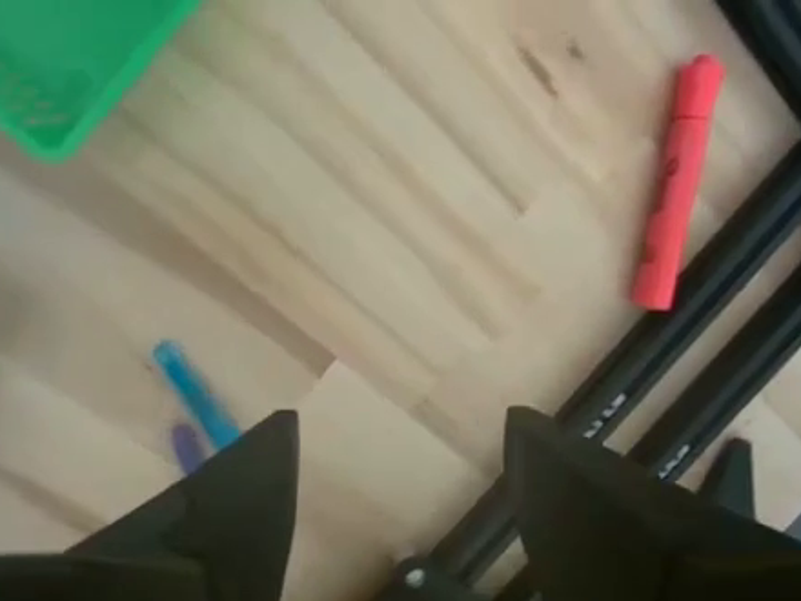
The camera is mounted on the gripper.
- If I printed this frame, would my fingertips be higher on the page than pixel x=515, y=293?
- No.
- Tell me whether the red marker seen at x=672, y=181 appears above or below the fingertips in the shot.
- In the shot, the red marker seen at x=672, y=181 is above the fingertips.
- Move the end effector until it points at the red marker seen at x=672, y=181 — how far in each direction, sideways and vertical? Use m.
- 0.15m to the right and 0.02m up.
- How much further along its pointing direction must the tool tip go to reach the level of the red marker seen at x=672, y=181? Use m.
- The red marker seen at x=672, y=181: 0.20m.
